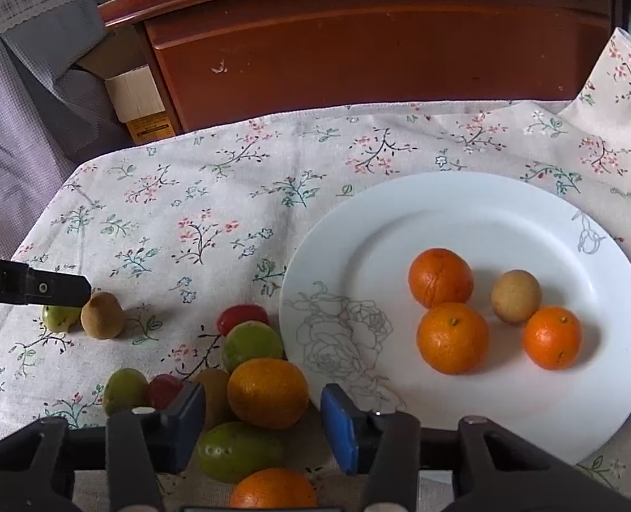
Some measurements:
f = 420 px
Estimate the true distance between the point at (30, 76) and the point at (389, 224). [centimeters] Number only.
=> 50.9
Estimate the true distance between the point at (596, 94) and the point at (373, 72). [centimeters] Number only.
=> 21.0
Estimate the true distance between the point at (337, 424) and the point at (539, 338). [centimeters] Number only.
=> 11.5
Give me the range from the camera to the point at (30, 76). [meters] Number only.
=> 0.435
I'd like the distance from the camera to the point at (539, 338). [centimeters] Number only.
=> 17.0
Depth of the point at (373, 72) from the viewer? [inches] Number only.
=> 14.0
